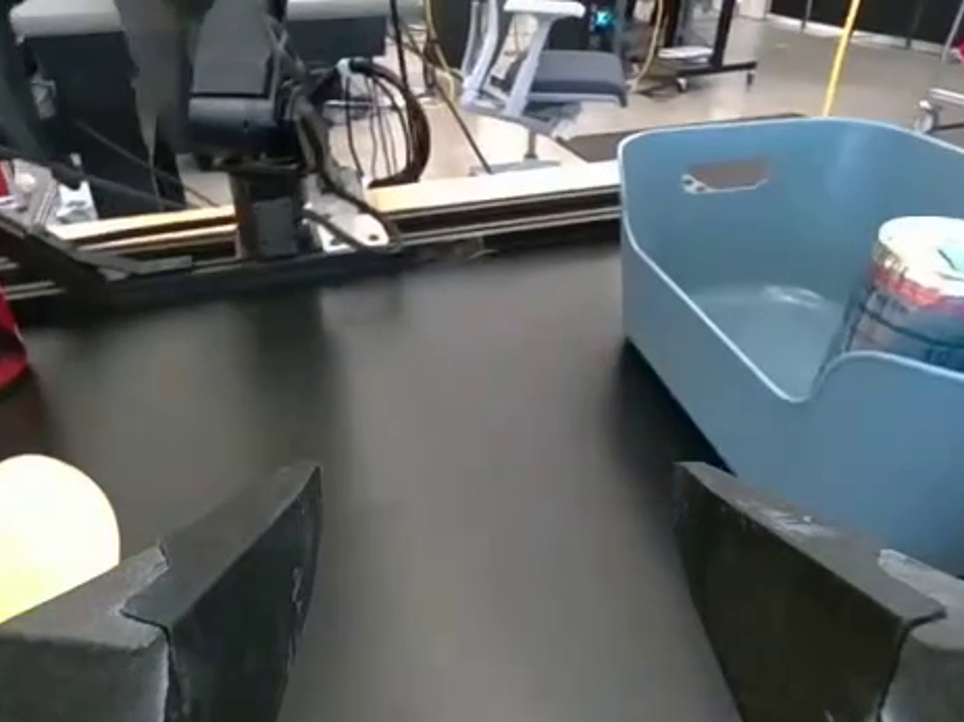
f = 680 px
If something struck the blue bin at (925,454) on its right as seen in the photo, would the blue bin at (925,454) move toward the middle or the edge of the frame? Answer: The middle
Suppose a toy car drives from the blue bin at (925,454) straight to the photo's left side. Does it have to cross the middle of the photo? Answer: Yes
